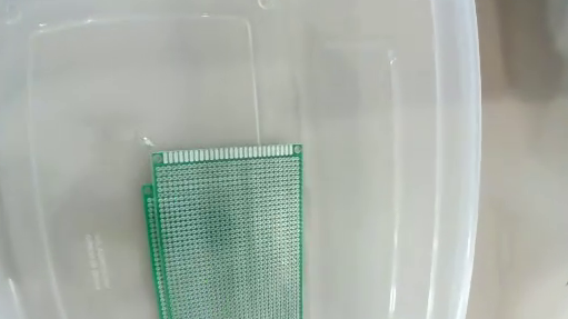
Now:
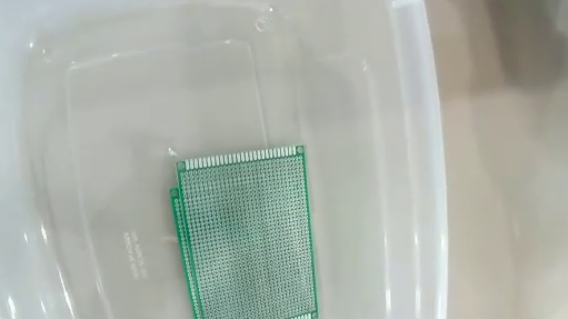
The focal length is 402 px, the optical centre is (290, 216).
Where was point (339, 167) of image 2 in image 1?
[337, 171]
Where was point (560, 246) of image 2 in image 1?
[545, 265]
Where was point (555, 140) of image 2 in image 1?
[551, 157]
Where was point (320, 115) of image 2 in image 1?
[322, 111]
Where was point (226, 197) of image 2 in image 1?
[208, 198]
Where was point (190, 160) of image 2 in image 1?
[169, 153]
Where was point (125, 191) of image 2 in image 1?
[89, 185]
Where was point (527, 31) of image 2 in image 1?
[534, 43]
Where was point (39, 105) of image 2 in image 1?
out of view
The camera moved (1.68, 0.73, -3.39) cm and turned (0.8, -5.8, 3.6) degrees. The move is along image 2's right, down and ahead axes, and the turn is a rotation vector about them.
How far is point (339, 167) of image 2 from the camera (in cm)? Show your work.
Match in image 1: (337, 171)
Lens distortion: small
Without the rotation = (337, 171) rotated by (-0.8, 5.8, -3.6) degrees = (376, 172)
Parallax in x = 376 - 339 = 37 px
Pixels from centre = 376 - 290 = 86 px
Depth = (focal length * move right - pixels from centre * move ahead) / parallax = (402 * 1.68 - 86 * (-3.39)) / 37 = (675.36 - (-291.54)) / 37 = 966.9 / 37 = 26.1 cm
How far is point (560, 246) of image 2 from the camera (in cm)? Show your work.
Match in image 1: (545, 265)
Lens distortion: too large to triangulate
Estimated depth ≈ 39.0 cm
